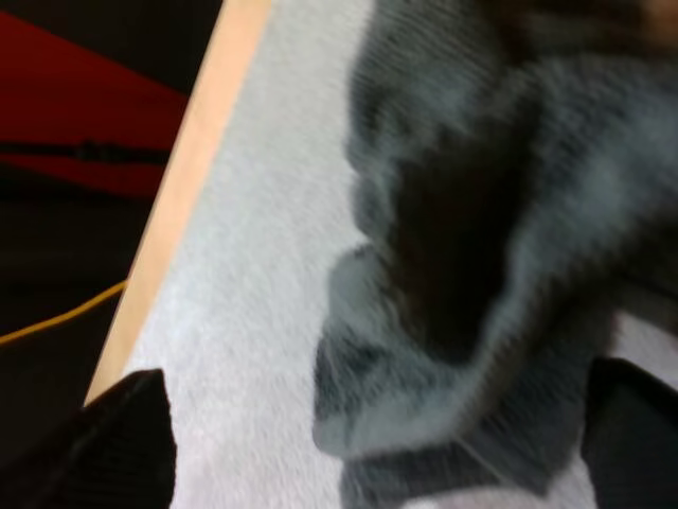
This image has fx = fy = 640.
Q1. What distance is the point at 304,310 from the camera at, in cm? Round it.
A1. 30 centimetres

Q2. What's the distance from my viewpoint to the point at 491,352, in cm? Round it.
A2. 16 centimetres

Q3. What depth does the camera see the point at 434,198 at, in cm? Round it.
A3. 16 centimetres

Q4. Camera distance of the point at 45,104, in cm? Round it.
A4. 100 centimetres

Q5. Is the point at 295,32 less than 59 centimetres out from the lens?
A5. yes

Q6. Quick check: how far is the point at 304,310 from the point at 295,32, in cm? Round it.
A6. 13 centimetres

